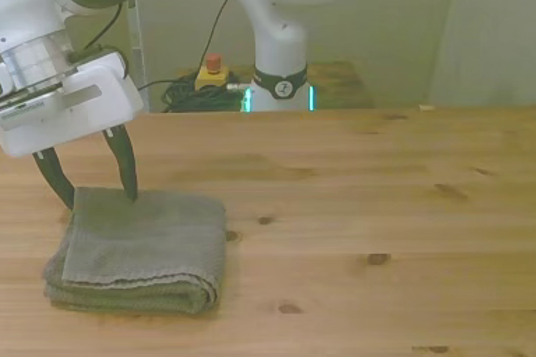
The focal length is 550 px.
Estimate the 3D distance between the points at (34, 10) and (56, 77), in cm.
7.9
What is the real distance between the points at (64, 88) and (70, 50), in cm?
4.5
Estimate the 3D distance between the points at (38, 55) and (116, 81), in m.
0.093
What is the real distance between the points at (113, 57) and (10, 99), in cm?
14.1
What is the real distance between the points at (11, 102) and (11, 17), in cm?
10.6
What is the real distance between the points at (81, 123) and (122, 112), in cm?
5.7
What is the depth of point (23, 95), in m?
0.670
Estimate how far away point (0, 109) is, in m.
0.684
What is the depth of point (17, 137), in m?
0.697
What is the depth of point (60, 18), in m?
0.656
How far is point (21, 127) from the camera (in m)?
0.690
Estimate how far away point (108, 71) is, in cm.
62.6
